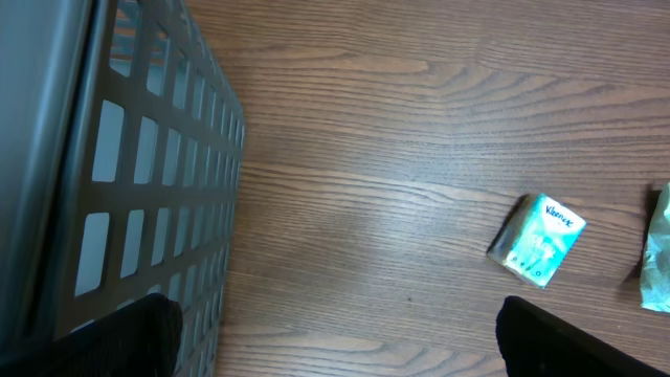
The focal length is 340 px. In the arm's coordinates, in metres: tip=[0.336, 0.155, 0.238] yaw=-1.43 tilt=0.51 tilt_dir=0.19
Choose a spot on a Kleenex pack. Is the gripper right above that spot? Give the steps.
Kleenex pack: pixel (540, 234)
Going straight down, the gripper lands at: (340, 236)
Offset right in the picture ≈ 0.181 m
Offset up in the picture ≈ 0.007 m
Picture right, in the arm's axes = (cos(yaw), sin(yaw)) = (cos(-1.43), sin(-1.43)) = (0.140, -0.990)
Picture up, in the arm's axes = (-sin(yaw), cos(yaw)) = (0.990, 0.140)
Move = offset right × picture right + offset up × picture up = 0.181 × (0.140, -0.990) + 0.007 × (0.990, 0.140) = (0.032, -0.178) m
Target = tip + move = (0.336, 0.155) + (0.032, -0.178) = (0.368, -0.023) m
Length of the move = √(0.032² + (-0.178)²) = 0.181 m
Lined up (within 0.02 m)? 0.181 ≥ 0.02, so no
